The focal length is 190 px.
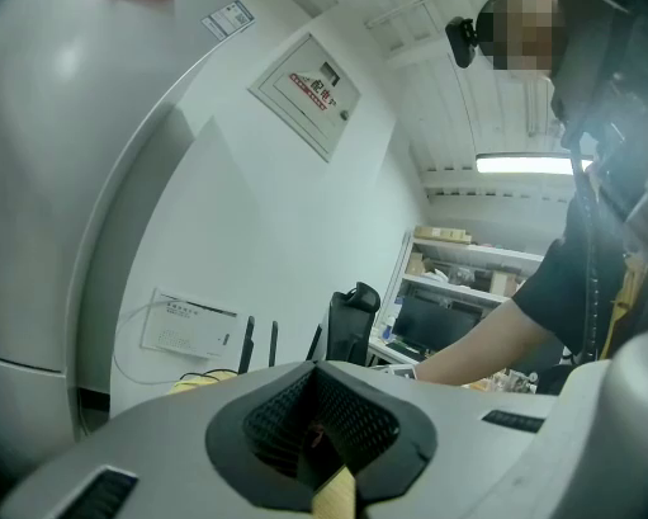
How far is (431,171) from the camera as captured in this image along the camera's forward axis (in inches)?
88.12

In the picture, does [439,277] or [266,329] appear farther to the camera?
[439,277]

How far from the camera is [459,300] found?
1962 millimetres

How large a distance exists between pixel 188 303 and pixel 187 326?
8.4 cm

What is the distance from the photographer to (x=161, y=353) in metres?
0.498

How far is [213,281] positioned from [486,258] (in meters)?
2.277

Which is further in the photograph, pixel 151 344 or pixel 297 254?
pixel 297 254

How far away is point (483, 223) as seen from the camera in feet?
6.999

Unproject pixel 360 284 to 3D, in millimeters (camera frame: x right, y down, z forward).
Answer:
(230, 158, 1177)

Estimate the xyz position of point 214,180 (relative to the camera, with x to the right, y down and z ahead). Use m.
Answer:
(-0.359, -0.264, 0.557)

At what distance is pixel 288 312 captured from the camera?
0.867 metres

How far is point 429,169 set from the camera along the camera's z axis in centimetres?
222.6

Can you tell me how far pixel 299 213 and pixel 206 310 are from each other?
536 mm

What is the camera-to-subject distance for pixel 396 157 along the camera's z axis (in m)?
1.725

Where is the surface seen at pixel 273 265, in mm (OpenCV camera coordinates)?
(-209, 26, 771)

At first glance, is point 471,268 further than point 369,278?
Yes

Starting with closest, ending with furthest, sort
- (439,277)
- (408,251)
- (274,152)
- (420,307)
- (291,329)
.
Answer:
(274,152), (291,329), (420,307), (439,277), (408,251)

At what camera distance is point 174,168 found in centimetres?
46.6

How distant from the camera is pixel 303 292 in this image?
2.986 ft

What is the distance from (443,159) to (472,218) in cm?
89.1

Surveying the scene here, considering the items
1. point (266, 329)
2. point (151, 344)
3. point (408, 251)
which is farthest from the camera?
point (408, 251)

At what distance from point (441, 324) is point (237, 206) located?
62.95 inches

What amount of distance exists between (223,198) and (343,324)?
3.027 ft
